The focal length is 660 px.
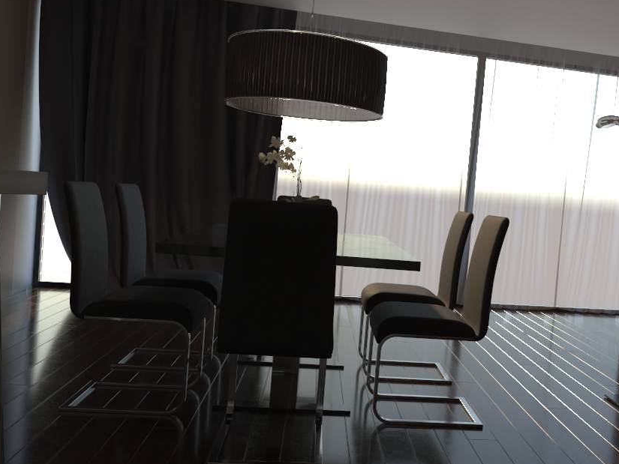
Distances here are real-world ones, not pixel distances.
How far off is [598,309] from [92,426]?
5253 millimetres

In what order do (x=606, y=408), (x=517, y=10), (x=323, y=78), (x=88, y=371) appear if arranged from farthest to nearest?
(x=517, y=10), (x=88, y=371), (x=606, y=408), (x=323, y=78)

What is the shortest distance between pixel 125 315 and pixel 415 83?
4105mm

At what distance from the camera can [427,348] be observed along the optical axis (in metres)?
4.48

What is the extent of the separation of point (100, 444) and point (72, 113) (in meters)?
3.88

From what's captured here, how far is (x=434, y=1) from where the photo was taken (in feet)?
15.8

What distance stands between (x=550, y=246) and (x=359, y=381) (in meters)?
3.57

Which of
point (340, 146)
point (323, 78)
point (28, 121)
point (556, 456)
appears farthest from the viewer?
point (340, 146)

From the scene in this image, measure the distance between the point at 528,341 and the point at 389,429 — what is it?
243 centimetres

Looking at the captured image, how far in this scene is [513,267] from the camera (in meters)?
6.34

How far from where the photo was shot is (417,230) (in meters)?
6.24

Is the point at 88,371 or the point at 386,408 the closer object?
the point at 386,408

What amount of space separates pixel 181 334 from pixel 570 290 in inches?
156

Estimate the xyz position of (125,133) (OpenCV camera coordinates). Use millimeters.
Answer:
(-1501, -821, 5742)

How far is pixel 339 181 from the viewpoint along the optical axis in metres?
6.14

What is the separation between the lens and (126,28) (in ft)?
18.7

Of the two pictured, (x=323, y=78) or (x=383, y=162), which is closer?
(x=323, y=78)

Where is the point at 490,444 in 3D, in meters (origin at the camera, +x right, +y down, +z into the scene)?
(0.76, 0.90, 2.73)

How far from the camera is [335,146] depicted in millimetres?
6143

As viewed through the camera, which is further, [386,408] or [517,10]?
[517,10]

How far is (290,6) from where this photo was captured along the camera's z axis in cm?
546

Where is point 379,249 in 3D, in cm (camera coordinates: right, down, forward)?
(33, 8, 309)

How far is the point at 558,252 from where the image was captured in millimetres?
6370
